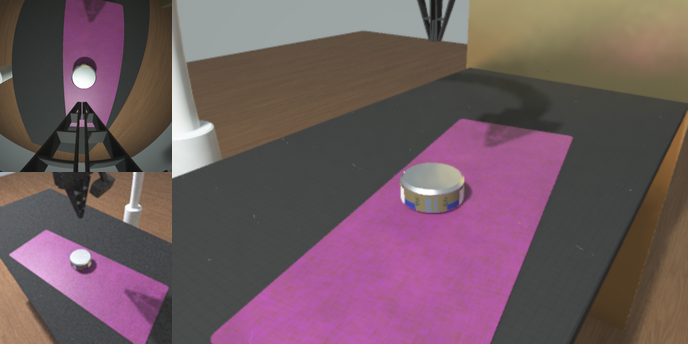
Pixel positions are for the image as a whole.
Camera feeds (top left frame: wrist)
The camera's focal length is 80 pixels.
What is the true 3D distance from point (136, 98) to the can near (84, 76)? Use centimeters. Reply in plain English.
=> About 135.6 cm apart.
I want to know how far the can near (84, 76) is from the camera. Use centimeters. Reply in plain English.
=> 26.6 cm or so.
If you measured from the camera, would point (53, 60) or point (46, 98) be closer? Reply in plain English.
=> Point (53, 60) is closer.
I'm wondering how far point (142, 82) is from point (63, 96). Use centimeters. Reply in plain English.
=> My estimate is 129.3 cm.
